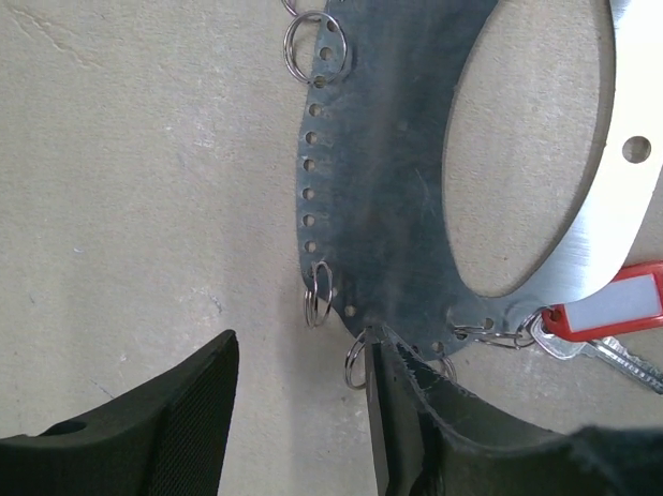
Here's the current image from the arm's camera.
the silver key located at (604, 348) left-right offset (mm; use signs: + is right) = 105
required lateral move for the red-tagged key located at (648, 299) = right
